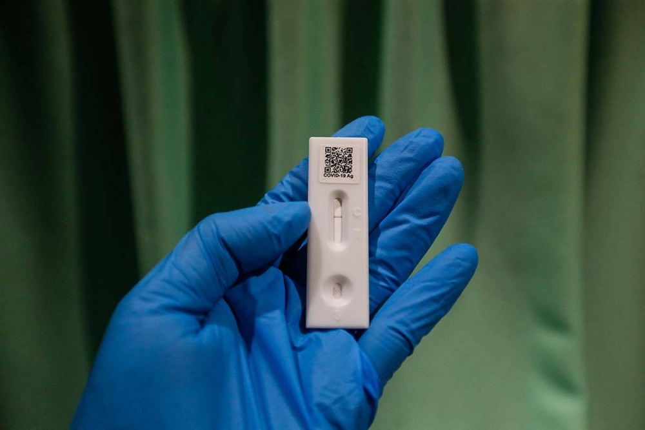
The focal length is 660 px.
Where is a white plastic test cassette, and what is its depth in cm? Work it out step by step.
Position in the image: (337, 233)
Opposite edges: (337, 137), (337, 326)
Span in the image = 326 - 137 = 189 px
Physical span ~ 7.0 cm
Distance from the camera = focal length * physical span / span in the image = 660 * 7.0 / 189 = 24.4 cm
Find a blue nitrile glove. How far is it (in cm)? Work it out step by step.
Position in the image: (257, 310)
Opposite edges: (76, 427), (460, 188)
Span in the image = sqrt((460 - 76)**2 + (427 - 188)**2) = 452 px
Physical span ~ 16.2 cm
Distance from the camera = focal length * physical span / span in the image = 660 * 16.2 / 452 = 23.7 cm
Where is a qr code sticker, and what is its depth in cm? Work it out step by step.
Position in the image: (339, 164)
Opposite edges: (322, 148), (357, 181)
Span in the image = sqrt((357 - 322)**2 + (181 - 148)**2) = 48 px
Physical span ~ 1.8 cm
Distance from the camera = focal length * physical span / span in the image = 660 * 1.8 / 48 = 24.8 cm
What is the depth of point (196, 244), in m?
0.234
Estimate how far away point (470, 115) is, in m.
0.321
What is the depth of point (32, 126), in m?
0.315
